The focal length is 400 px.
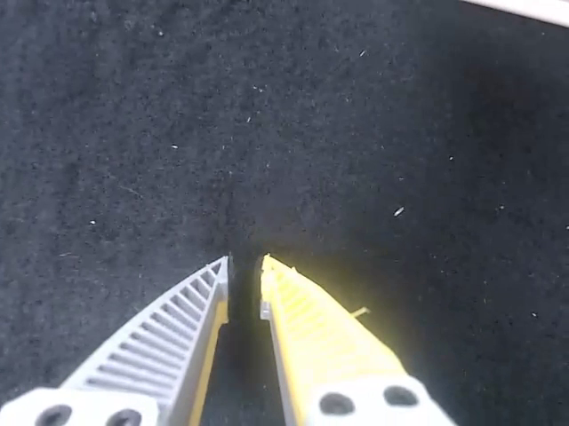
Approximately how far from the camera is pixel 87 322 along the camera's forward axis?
0.146 meters

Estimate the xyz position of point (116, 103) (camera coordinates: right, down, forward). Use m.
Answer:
(-0.059, -0.039, 0.151)

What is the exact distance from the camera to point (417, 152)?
0.148 metres

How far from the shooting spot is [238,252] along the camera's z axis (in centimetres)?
14.7

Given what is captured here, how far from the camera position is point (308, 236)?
0.484 feet

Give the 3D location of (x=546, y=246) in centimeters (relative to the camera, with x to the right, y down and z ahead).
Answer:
(9.7, 1.4, 14.5)

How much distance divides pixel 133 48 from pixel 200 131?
40mm

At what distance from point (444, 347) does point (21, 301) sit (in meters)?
0.152

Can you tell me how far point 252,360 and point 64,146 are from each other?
0.337ft

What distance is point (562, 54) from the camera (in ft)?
0.491

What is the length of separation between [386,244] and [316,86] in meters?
0.064

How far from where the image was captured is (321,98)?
0.492 feet

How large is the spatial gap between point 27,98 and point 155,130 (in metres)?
0.049

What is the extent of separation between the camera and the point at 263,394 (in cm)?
13.9

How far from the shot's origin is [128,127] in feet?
0.492

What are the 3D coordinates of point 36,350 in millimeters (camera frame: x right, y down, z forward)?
(-86, 51, 145)

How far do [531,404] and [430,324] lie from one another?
4.5cm

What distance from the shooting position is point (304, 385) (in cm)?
8.0
